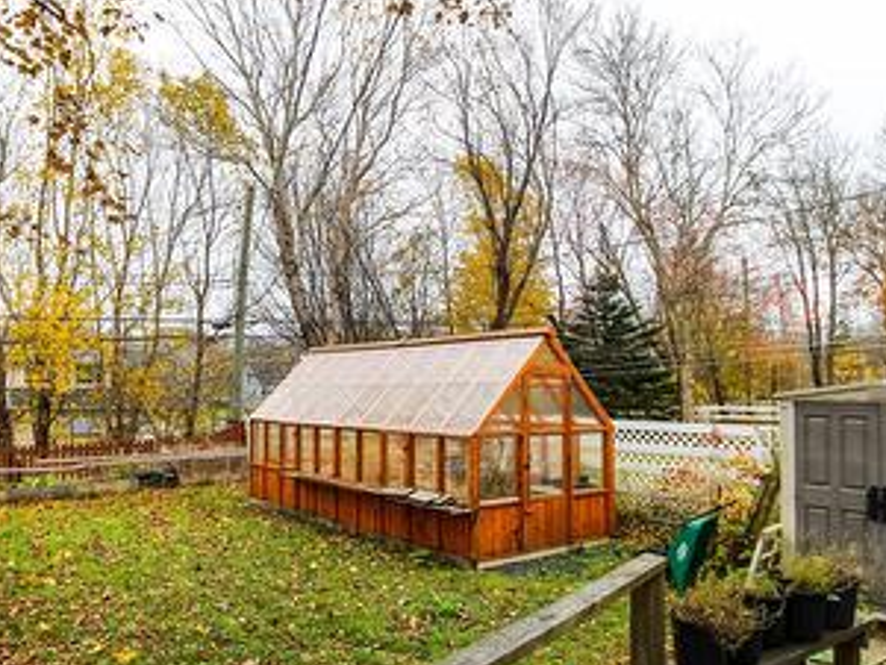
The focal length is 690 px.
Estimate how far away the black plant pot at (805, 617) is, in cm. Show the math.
Opposite edges: (805, 591), (805, 642)
Physical size ≈ 24.4 cm
Size in the image = 642 − 591 = 51 px
Depth = focal length × physical size ÷ size in the image = 690 × 24.4 ÷ 51 = 330.1 cm
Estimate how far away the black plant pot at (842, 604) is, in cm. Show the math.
Opposite edges: (843, 586), (843, 629)
Physical size ≈ 21.7 cm
Size in the image = 629 − 586 = 43 px
Depth = focal length × physical size ÷ size in the image = 690 × 21.7 ÷ 43 = 348.2 cm
